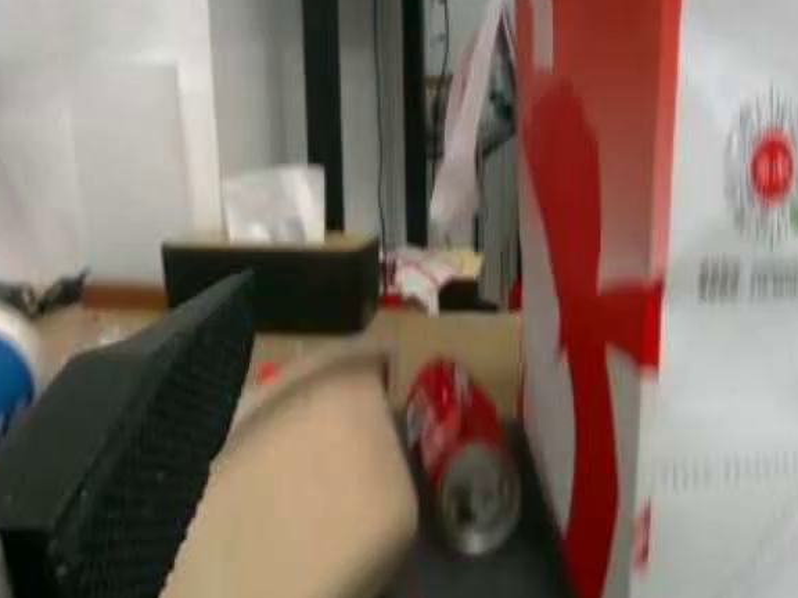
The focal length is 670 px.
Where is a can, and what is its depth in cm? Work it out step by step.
Location: (467, 458)
Opposite edges: (430, 363), (497, 548)
Apparent size = √((497 - 430)² + (548 - 363)²) = 197 px
Real size ≈ 13.1 cm
Depth = focal length × real size / apparent size = 670 × 13.1 / 197 = 44.6 cm
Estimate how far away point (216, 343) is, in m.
0.105
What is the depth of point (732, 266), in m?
0.264
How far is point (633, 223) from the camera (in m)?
0.268
